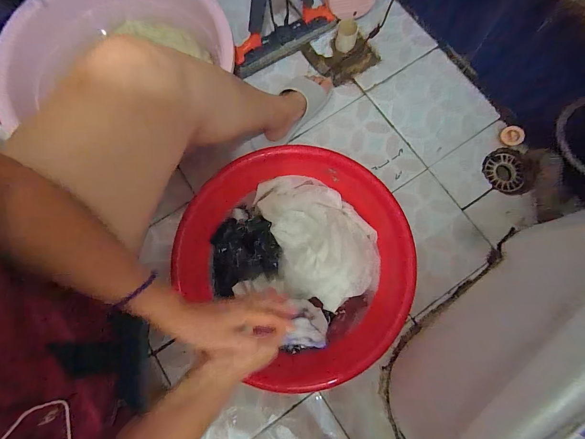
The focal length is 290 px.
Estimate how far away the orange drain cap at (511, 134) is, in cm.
69.0
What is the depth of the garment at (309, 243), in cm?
57.2
